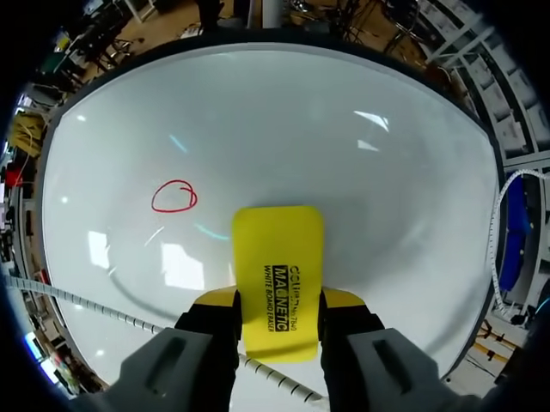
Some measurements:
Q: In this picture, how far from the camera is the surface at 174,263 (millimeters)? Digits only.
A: 117
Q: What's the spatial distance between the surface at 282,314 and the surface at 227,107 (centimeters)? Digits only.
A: 14.6
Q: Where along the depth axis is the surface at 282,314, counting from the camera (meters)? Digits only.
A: 0.086
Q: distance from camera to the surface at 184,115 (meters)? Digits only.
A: 0.118
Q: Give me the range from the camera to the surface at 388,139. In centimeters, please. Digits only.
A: 12.6
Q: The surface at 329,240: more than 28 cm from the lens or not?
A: no
